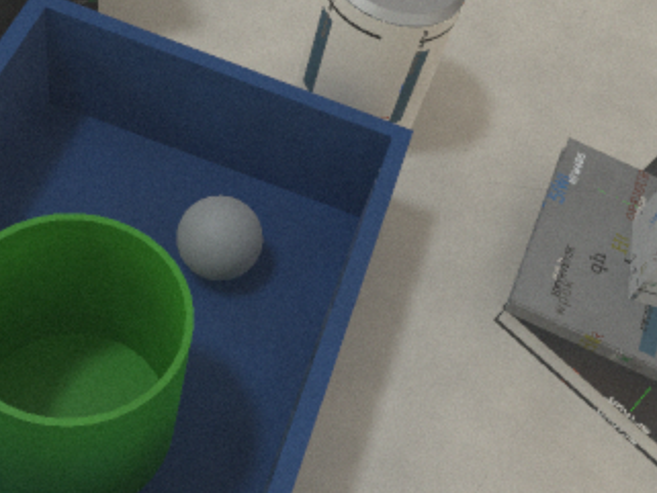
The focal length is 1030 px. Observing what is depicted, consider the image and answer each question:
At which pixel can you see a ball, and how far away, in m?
(220, 238), 0.500 m

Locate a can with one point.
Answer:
[381,19]

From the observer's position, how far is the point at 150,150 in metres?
0.569

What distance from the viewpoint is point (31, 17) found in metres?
0.508

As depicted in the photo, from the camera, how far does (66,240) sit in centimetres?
42.8

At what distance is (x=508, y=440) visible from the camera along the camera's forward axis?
520 mm

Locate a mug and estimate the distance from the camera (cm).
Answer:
(56, 354), 48.9 cm

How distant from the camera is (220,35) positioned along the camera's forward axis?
628mm

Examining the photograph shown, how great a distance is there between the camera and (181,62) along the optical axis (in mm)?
516

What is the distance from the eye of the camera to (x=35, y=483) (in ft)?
1.382
